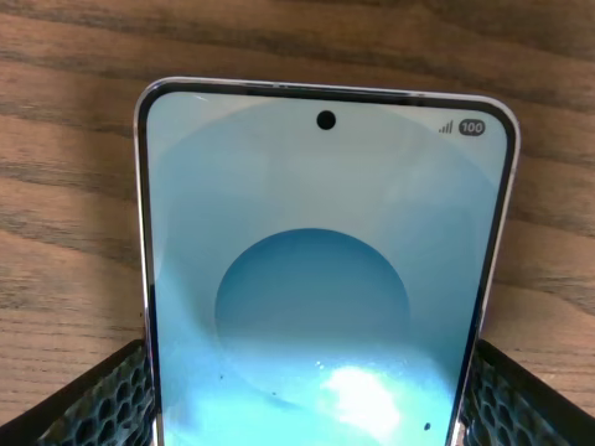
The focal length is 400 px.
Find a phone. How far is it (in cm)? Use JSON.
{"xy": [322, 191], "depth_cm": 7.4}
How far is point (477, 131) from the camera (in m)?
0.072
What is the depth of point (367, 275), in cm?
7.9
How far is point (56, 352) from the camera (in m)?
0.096
